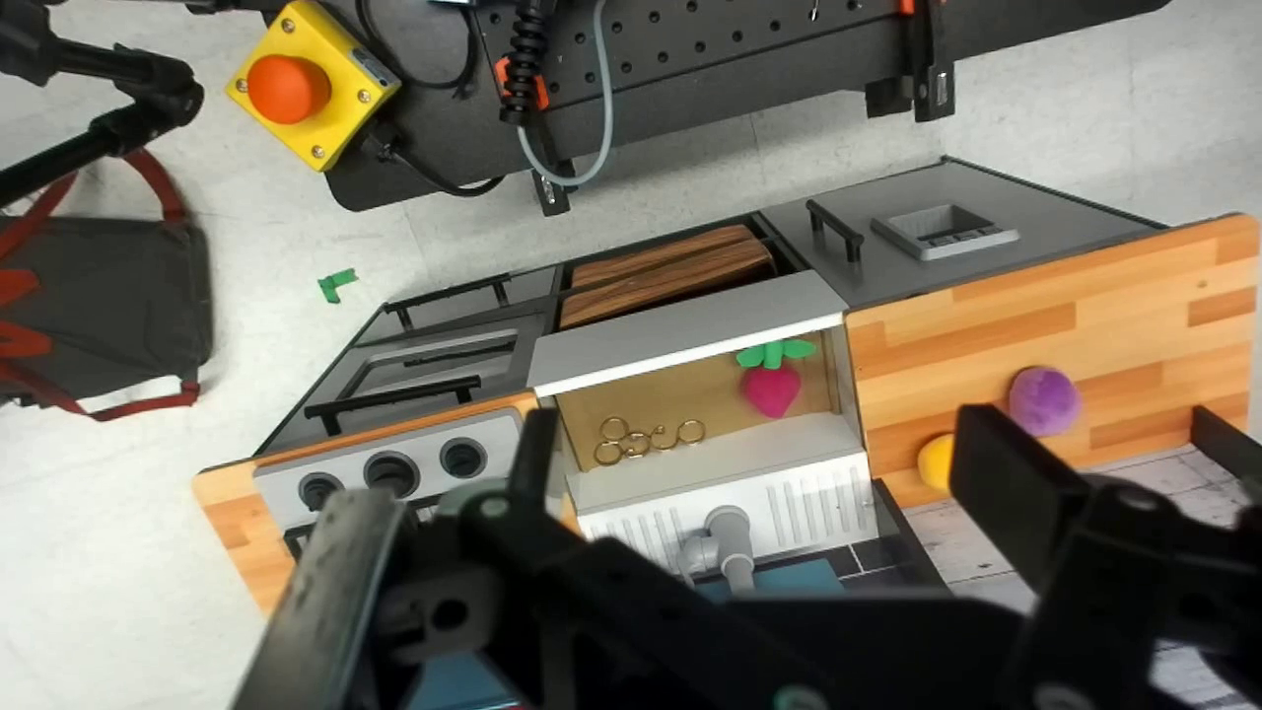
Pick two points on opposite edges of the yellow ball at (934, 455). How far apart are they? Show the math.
True span ≈ 5.3 cm
Endpoints: (931, 486), (937, 437)
Apparent span = √((937 − 931)² + (486 − 437)²) = 49 px
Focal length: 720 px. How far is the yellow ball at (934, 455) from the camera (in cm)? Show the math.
Distance = focal length × true span / apparent span = 720 × 5.3 / 49 = 77.9 cm
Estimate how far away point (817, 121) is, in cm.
120.7
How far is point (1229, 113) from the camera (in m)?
1.24
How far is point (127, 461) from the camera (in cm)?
145.5
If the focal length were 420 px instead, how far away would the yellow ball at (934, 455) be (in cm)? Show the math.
Distance = focal length × true span / apparent span = 420 × 5.3 / 49 = 45.4 cm
